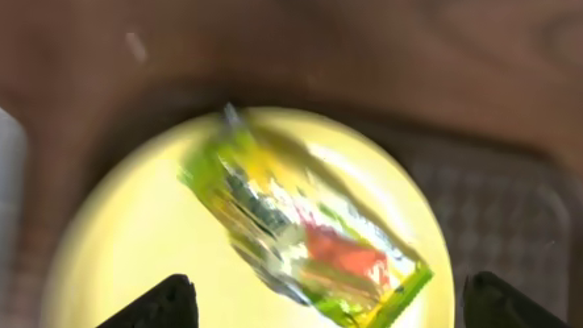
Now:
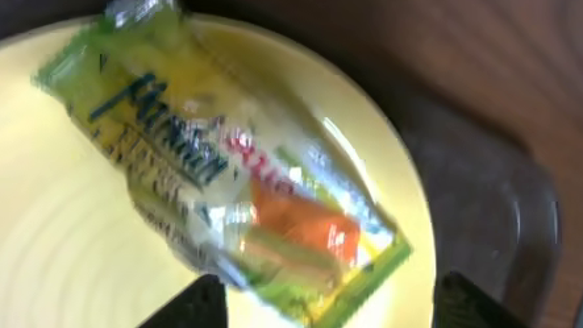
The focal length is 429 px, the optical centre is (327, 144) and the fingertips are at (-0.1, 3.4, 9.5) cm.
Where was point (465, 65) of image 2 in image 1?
[472, 107]
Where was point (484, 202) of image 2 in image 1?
[526, 206]
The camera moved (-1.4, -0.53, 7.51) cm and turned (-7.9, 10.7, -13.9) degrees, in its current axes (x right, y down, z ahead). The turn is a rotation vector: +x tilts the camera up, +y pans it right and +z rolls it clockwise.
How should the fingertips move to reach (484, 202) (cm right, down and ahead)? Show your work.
In image 1: (526, 206)
Lens distortion: small
With the camera's turn undone = (526, 206) rotated by (7.9, -10.7, 13.9) degrees = (422, 178)
Shift in x = 422 − 484 = -62 px
Pixels from centre = 422 − 327 = 95 px
Depth = (focal length × move right − pixels from centre × move ahead) ÷ shift = (429 × (-1.4) − 95 × 7.51) ÷ (-62) = (-600.6 − 713.45) ÷ (-62) = -1314.05 ÷ (-62) = 21.2 cm
Right of the camera = (x − centre x) × depth ÷ focal length = (484 − 327) × 21.2 ÷ 429 = 7.8 cm
Down from the camera = (y − centre y) × depth ÷ focal length = (202 − 144) × 21.2 ÷ 429 = 2.9 cm
From the fingertips = (right, down, depth) − fingertips = (7.8, 2.9, 21.2) − (-0.1, 3.4, 9.5) = (7.9, -0.5, 11.7) cm
Is that point where the fingertips would close? no
